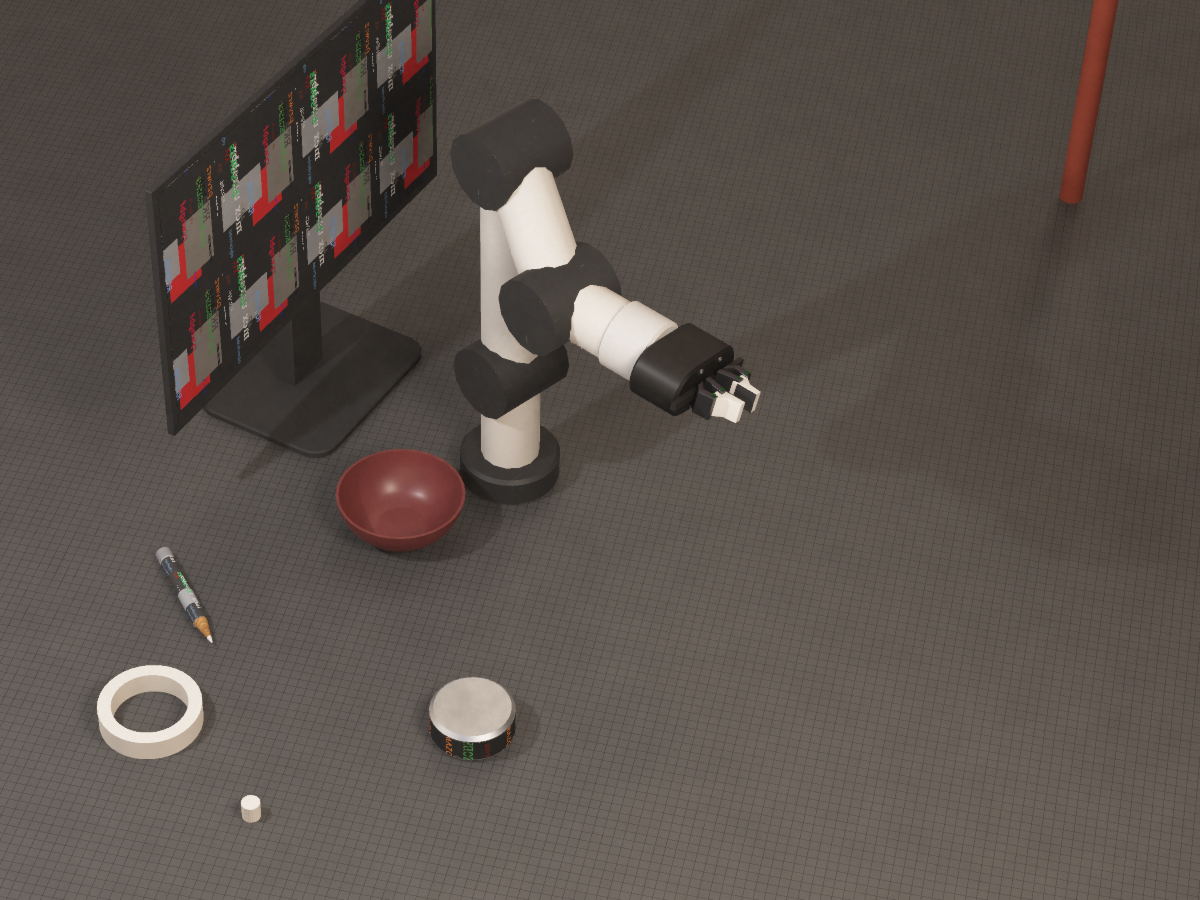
Please tell me the depth of pixel (598, 690) as seen from the camera.
Somewhere near 9.6 feet.
From the camera, how far is the cap located at (251, 808)?
It's 9.1 feet away.
nearer the camera? the can located at (472, 718) or pixel (607, 16)
Closer: the can located at (472, 718)
Measure the cap located at (251, 808) to the bowl located at (400, 499), straight line.
Estimated: 1.5 feet.
Say the depth of pixel (398, 516).
Maybe 10.1 feet.
How much distance lies between the can located at (472, 718) and the marker located at (184, 591), point to point?
~1.2 feet
